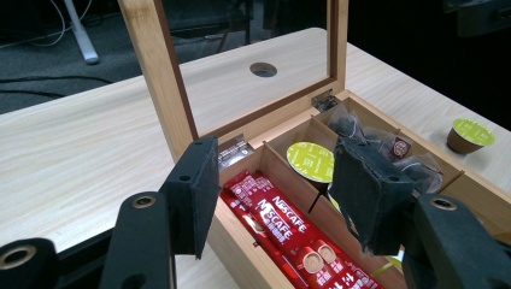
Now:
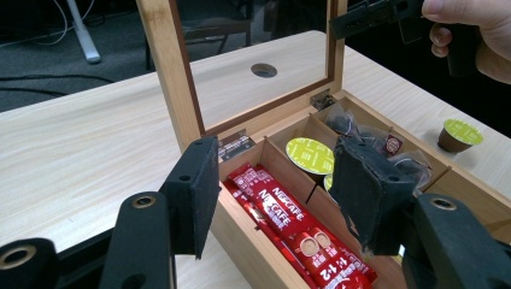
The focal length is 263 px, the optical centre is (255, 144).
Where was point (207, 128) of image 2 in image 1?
[202, 133]
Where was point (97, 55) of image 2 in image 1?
[95, 56]
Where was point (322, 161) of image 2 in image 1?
[325, 168]
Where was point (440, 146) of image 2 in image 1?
[448, 147]
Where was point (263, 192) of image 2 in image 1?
[262, 201]
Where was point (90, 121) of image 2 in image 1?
[82, 125]
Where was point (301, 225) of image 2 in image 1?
[304, 238]
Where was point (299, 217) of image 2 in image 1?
[301, 229]
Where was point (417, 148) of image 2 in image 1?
[427, 152]
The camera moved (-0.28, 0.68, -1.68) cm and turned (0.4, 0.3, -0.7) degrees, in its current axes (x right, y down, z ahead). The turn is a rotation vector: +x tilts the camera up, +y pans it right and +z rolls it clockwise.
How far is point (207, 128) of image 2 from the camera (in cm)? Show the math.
Same point in image 1: (202, 133)
Lens distortion: small
Without the rotation = (202, 133) rotated by (-0.4, -0.3, 0.7) degrees = (201, 134)
Disparity in x = 201 - 207 = -6 px, too small to triangulate
Estimated depth ~ 23.7 cm
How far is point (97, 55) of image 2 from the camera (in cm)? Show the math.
Same point in image 1: (95, 56)
Lens distortion: small
Without the rotation = (95, 56) rotated by (-0.4, -0.3, 0.7) degrees = (95, 56)
Disparity in x = 95 - 97 = -2 px, too small to triangulate
Estimated depth ~ 146.6 cm
